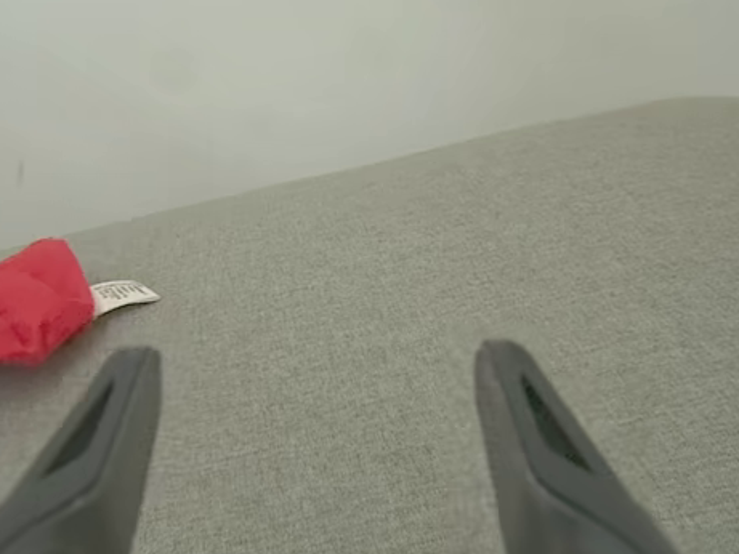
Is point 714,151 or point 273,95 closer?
point 714,151

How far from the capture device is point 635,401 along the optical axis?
24.9cm

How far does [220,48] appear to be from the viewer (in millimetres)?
597

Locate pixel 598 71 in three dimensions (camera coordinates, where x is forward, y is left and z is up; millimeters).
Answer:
(652, -184, 165)

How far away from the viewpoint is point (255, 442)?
0.838 feet

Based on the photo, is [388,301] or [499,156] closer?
[388,301]

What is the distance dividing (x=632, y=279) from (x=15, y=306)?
0.239 meters

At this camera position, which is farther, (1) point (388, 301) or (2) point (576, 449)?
(1) point (388, 301)

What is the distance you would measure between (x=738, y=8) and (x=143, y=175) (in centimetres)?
49.1

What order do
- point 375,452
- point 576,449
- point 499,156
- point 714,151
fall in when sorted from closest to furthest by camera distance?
point 576,449
point 375,452
point 714,151
point 499,156

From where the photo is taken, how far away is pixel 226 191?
0.641m

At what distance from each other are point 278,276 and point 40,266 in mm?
102

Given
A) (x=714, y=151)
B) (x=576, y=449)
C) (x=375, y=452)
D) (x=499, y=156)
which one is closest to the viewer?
(x=576, y=449)

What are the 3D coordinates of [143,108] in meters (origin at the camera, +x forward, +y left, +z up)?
(0.605, 0.172, 0.128)

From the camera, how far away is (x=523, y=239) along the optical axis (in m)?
0.350

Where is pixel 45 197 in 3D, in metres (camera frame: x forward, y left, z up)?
(0.619, 0.256, 0.063)

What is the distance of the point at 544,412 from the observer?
0.096 m

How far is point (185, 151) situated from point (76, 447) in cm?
55.9

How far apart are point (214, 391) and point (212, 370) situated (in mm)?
13

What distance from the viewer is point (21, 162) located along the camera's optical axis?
605mm

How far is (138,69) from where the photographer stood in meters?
0.593

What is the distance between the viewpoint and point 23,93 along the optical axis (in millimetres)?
585

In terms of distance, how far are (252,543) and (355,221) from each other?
204 millimetres
